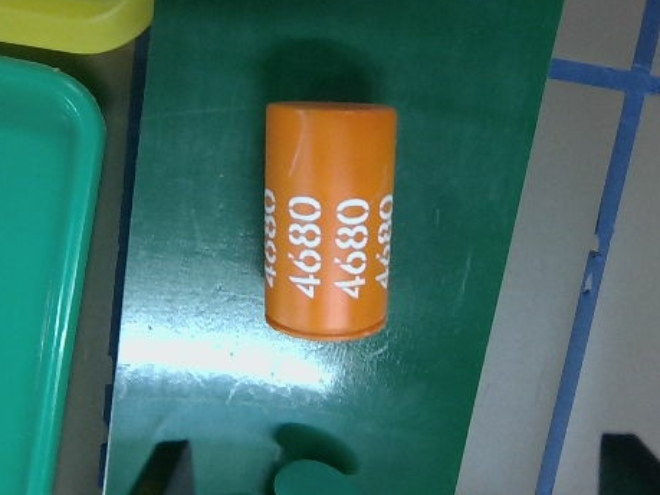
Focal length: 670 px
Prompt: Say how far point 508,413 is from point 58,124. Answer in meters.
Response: Approximately 0.272 meters.

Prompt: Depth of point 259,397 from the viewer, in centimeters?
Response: Around 27.8 centimeters.

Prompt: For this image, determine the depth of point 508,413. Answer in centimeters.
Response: Depth: 36.6 centimeters.

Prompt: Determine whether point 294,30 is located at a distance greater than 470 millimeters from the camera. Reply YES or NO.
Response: NO.

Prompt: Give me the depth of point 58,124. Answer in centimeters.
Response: Approximately 30.6 centimeters.

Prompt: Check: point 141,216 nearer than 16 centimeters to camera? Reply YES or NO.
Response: NO.

